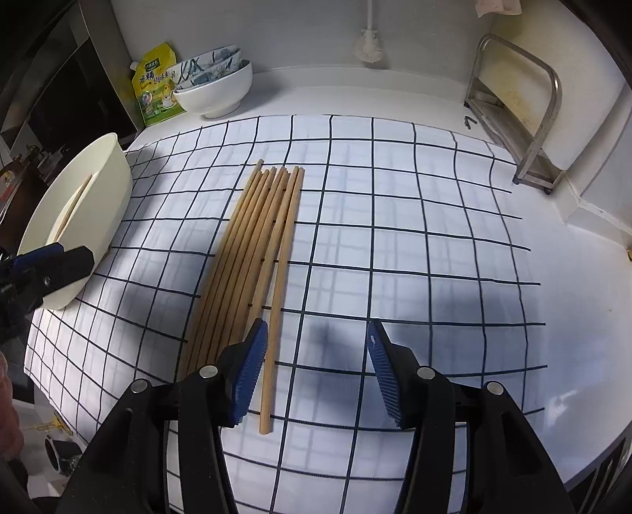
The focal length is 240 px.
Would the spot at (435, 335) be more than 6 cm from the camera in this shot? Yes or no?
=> Yes.
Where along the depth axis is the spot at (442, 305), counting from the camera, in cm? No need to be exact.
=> Estimated at 17 cm.
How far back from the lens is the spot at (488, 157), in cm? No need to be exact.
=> 20 cm from the camera.
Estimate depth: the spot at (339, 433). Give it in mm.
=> 134 mm, roughly.
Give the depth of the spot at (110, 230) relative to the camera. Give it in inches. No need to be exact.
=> Roughly 8 in from the viewpoint.
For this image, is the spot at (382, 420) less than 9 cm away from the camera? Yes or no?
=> No.
